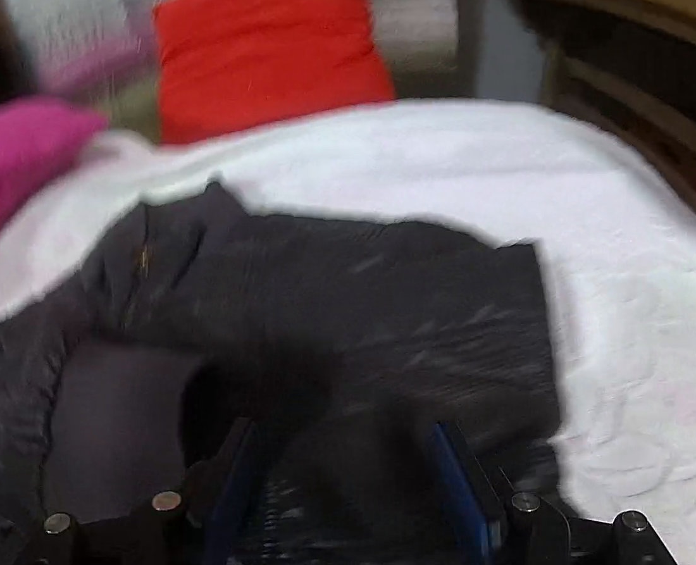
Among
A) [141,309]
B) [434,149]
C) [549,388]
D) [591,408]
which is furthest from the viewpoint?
[434,149]

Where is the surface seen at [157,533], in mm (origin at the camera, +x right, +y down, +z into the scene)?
(-38, 49, 59)

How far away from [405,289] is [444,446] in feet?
0.397

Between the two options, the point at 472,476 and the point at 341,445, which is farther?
the point at 341,445

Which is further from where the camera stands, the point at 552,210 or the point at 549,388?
the point at 552,210

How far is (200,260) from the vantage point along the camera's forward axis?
0.280m

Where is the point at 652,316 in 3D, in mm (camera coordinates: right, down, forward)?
(216, 17, 212)

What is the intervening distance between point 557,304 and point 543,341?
0.085m

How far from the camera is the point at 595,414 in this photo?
0.570 ft

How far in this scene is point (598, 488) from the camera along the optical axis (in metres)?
0.146

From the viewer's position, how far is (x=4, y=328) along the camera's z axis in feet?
0.877

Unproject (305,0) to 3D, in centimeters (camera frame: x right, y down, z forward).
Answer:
(-7.1, -50.5, 55.5)

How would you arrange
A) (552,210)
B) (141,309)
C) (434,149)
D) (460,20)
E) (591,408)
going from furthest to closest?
(460,20), (434,149), (552,210), (141,309), (591,408)

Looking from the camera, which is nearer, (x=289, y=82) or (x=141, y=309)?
(x=141, y=309)

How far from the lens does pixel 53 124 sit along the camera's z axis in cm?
34.8

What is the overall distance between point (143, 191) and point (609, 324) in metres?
0.499

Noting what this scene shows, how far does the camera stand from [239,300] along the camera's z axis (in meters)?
0.229

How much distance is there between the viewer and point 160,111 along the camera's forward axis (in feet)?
1.887

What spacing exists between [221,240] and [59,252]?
0.262 m

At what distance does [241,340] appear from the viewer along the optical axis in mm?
205

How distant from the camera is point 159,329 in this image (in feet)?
0.744

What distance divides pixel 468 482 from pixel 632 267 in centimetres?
26.4

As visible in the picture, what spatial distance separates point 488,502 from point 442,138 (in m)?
0.421
